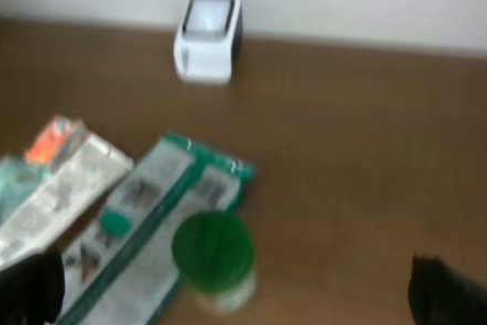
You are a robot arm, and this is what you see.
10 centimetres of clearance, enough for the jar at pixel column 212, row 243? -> yep
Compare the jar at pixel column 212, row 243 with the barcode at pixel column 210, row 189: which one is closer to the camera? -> The jar sits closer.
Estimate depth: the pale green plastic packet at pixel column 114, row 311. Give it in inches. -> That's 13.0 inches.
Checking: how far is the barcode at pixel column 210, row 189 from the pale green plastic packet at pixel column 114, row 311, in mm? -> About 155 millimetres, straight-line.
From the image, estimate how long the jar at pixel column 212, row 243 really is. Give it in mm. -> About 89 millimetres, I think.
